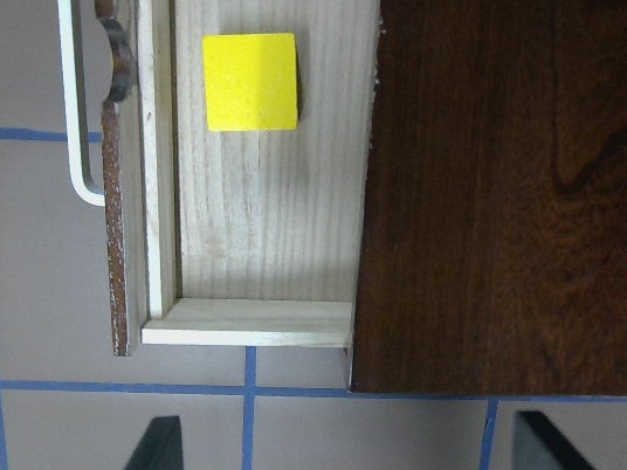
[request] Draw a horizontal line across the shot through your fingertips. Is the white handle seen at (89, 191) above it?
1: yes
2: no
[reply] 1
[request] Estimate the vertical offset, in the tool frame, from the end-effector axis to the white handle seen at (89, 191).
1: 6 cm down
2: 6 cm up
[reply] 2
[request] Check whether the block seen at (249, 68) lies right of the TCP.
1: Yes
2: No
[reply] 2
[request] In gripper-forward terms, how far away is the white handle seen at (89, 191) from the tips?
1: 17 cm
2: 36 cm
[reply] 1
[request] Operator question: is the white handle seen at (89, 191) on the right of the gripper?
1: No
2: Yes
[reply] 1
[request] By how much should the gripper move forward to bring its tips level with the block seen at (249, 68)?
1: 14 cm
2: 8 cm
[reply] 1
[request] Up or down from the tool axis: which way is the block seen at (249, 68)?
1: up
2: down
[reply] 1
